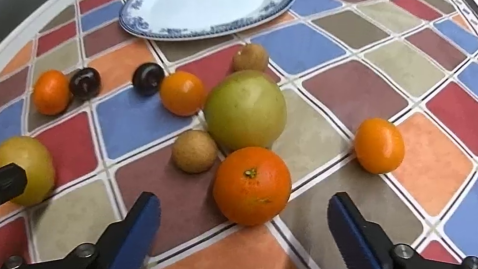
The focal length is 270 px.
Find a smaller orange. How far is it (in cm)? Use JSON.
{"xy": [379, 146], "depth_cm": 14.2}
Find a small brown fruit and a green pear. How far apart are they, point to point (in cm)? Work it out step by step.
Small brown fruit: pixel (194, 151), depth ≈ 15.1 cm
Green pear: pixel (245, 111), depth ≈ 14.3 cm
Offset in the image plane ≈ 3.6 cm
Depth offset = 15.1 - 14.3 = 0.8 cm
Straight-line distance = sqrt(offset in the image plane^2 + depth offset^2) = sqrt(3.6^2 + 0.8^2) = 3.7 cm
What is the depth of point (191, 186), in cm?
15.9
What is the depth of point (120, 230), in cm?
8.1
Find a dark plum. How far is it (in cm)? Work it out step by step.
Position in the image: (148, 79)
Opposite edges: (139, 95), (155, 62)
Size in the image = sqrt((155 - 139)^2 + (95 - 62)^2) = 37 px
Actual size ≈ 2.8 cm
Distance from the camera = focal length * actual size / size in the image = 270 * 2.8 / 37 = 20.4 cm
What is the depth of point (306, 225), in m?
0.140
